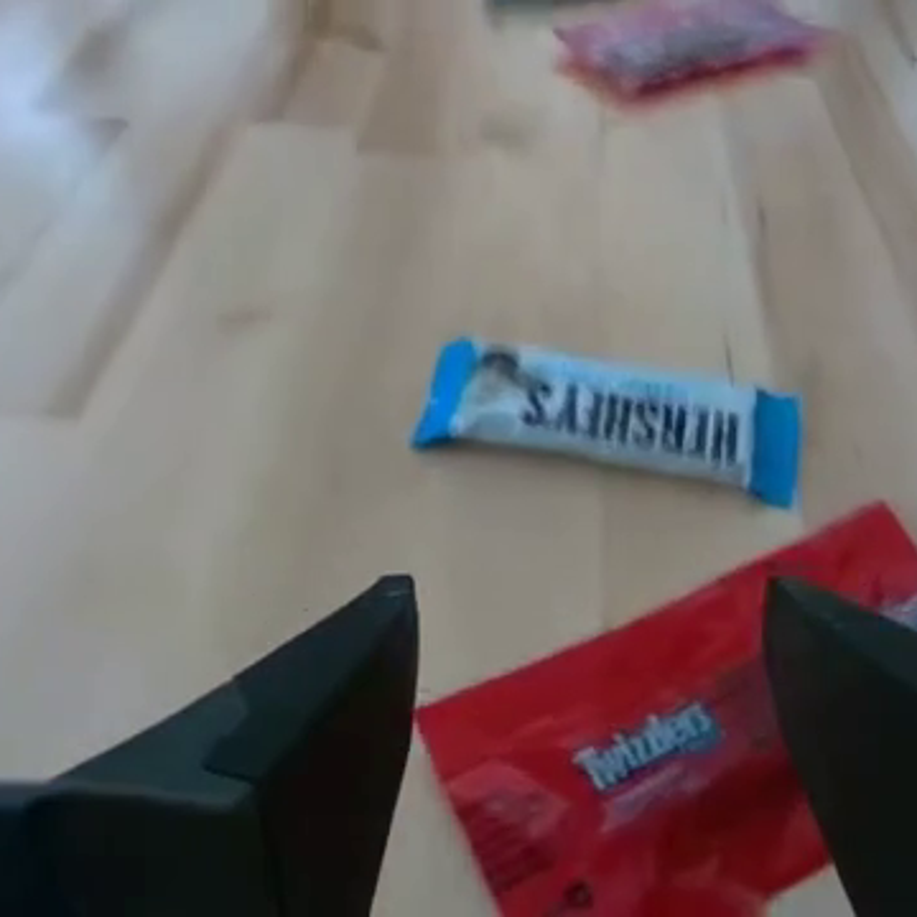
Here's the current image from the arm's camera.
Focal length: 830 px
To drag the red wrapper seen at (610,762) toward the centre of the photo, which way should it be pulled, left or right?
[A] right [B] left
B
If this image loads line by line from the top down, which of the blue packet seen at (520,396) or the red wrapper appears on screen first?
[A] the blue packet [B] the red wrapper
A
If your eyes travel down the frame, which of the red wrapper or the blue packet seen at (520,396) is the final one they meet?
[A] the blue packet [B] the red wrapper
B
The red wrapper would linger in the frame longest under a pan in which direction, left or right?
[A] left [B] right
B
